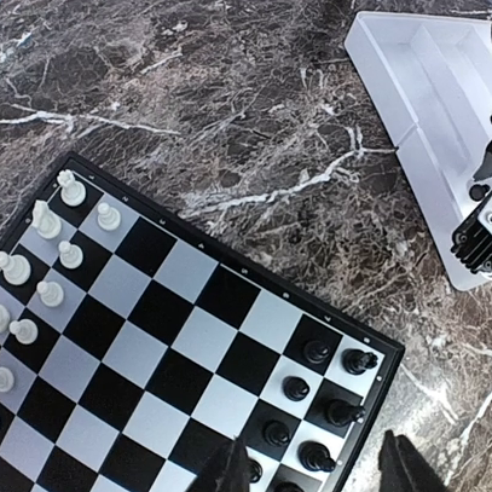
The lateral correction needed for the white chessmen at pixel (16, 267) is to the left.
The three-part move needed to put the fingertips on the black chessmen at pixel (317, 458) is 0 cm right, 13 cm down and 9 cm forward.
Laterally, the board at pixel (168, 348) lies away from the gripper tips by 9 cm left.
